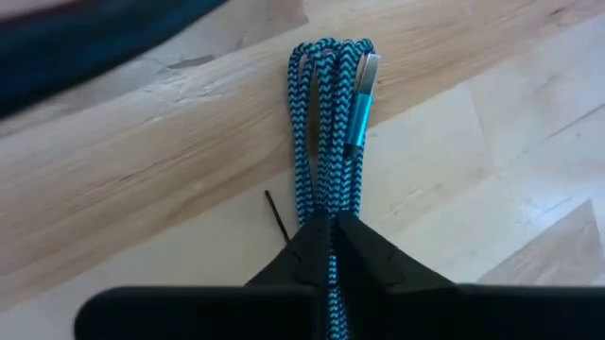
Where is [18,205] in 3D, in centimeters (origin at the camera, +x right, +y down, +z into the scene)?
(-7.6, 0.9, 8.0)

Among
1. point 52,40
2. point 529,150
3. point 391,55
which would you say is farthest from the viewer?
point 529,150

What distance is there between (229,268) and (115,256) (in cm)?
3.3

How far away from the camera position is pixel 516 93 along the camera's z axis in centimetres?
12.7

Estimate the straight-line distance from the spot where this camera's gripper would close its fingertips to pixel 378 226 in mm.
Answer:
18

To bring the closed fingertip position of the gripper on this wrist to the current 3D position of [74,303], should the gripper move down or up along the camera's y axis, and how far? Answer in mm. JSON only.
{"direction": "down", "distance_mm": 18}

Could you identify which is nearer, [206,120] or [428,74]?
[206,120]

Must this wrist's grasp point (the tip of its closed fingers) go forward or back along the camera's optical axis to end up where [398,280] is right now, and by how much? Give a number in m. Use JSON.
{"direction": "back", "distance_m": 0.050}

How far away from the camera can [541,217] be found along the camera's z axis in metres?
0.138

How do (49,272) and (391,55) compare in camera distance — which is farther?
(391,55)

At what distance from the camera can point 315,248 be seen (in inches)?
2.93

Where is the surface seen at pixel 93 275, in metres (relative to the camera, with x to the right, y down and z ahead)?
(-0.061, 0.029, 0.087)

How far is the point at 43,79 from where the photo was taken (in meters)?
0.080

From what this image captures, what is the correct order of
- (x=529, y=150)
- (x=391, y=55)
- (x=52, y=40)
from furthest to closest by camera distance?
(x=529, y=150)
(x=391, y=55)
(x=52, y=40)

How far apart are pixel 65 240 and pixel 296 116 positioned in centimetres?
7.5

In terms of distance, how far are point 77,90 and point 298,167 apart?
6.6cm

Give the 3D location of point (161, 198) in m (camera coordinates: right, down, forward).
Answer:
(-0.042, 0.008, 0.090)

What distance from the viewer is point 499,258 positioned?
0.438 feet

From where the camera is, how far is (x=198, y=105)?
0.092m

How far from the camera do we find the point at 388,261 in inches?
2.66

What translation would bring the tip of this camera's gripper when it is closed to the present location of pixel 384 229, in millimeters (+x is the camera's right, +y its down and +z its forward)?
(20, 2, 5)

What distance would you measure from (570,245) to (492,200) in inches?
2.21

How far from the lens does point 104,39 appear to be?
0.083 m

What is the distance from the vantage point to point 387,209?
114 millimetres

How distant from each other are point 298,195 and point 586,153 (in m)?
0.142

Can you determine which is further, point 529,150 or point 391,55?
point 529,150
